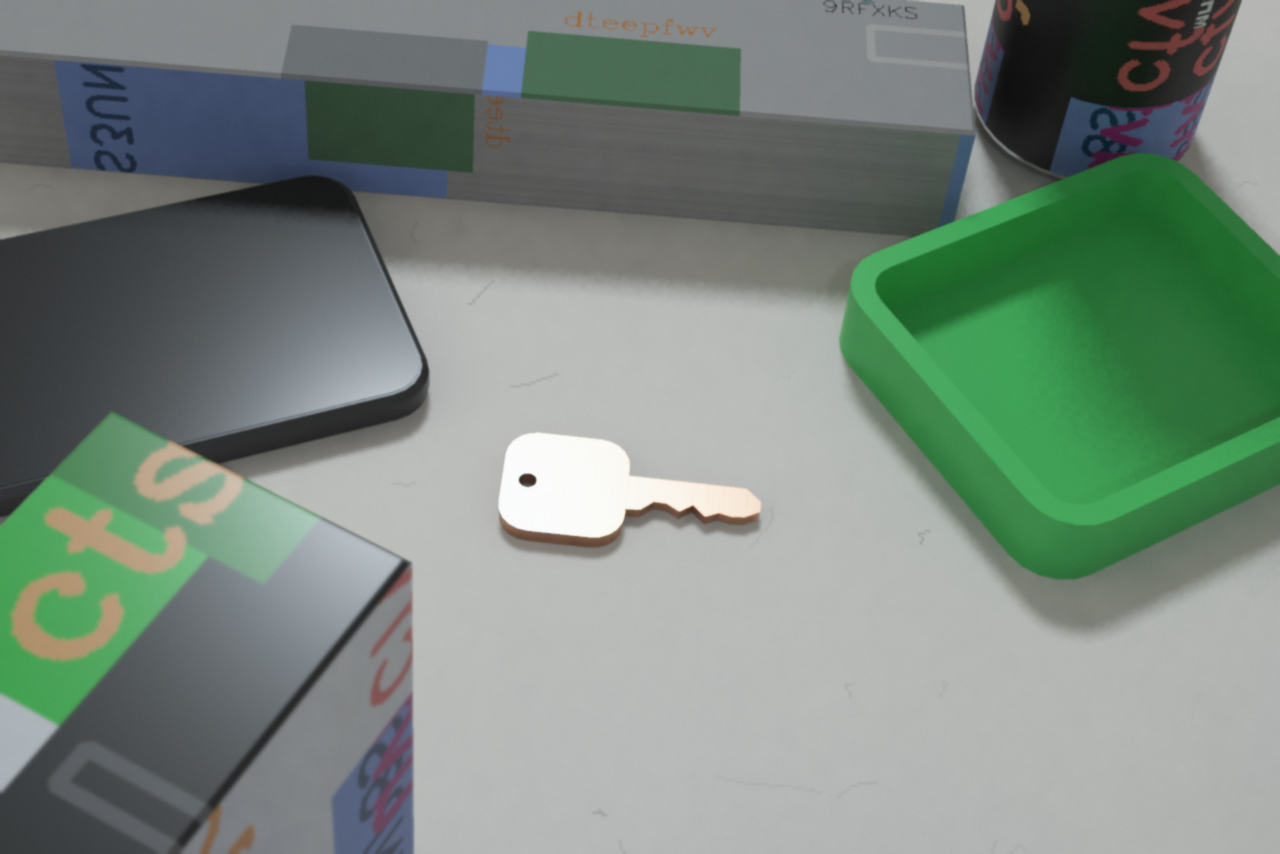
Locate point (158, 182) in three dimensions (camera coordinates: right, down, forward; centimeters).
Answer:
(-10.8, -5.5, 49.9)

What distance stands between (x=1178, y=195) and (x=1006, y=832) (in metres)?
0.165

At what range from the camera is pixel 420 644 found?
42.4cm

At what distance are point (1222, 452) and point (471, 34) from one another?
183 millimetres

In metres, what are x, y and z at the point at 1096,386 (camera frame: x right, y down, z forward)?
(0.097, -0.009, 0.476)

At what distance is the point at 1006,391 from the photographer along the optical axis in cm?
47.3

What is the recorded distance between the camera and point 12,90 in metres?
0.482

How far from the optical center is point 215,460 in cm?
44.5

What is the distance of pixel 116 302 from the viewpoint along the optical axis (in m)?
0.463

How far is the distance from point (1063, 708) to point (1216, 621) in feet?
0.131

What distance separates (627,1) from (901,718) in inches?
7.00

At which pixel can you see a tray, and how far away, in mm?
(1082, 360), 480 mm

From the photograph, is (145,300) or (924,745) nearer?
(924,745)

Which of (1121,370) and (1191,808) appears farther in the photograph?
(1121,370)

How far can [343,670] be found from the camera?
22.8 cm

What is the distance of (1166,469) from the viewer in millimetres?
442

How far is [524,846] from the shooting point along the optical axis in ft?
1.303

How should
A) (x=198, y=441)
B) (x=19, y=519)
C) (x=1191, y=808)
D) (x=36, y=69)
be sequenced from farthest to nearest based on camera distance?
(x=36, y=69) > (x=198, y=441) > (x=1191, y=808) > (x=19, y=519)
